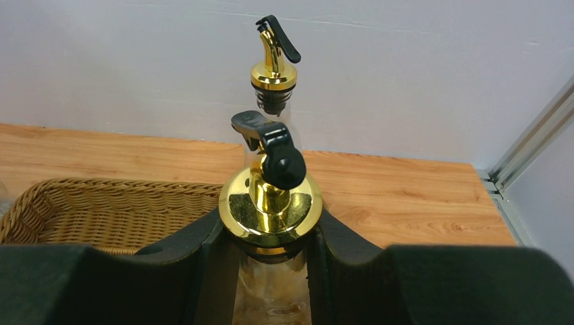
**How far off is pixel (x=216, y=287) from whoever took this picture? Tell me briefly.**
Close to 3.7 inches.

**Compare pixel (x=182, y=94) with pixel (x=206, y=275): which one is closer to the camera? Tell me briefly.**
Pretty sure it's pixel (x=206, y=275).

**Along the viewing direction, how far away is pixel (x=410, y=229)? Tell me briefly.**
Somewhere near 17.7 inches.

**Depth reading at pixel (x=488, y=102)? Tell me briefly.**
Approximately 18.5 inches.

**Distance of pixel (x=512, y=155) relative to pixel (x=410, y=229)? Tell me briefly.**
approx 10.6 inches

**Need the farther of pixel (x=276, y=257) and pixel (x=512, y=155) from the camera. Tell me briefly.**
Looks like pixel (x=512, y=155).

**distance pixel (x=488, y=102) and pixel (x=276, y=257)
Tell me briefly.**
Best guess: 20.3 inches.

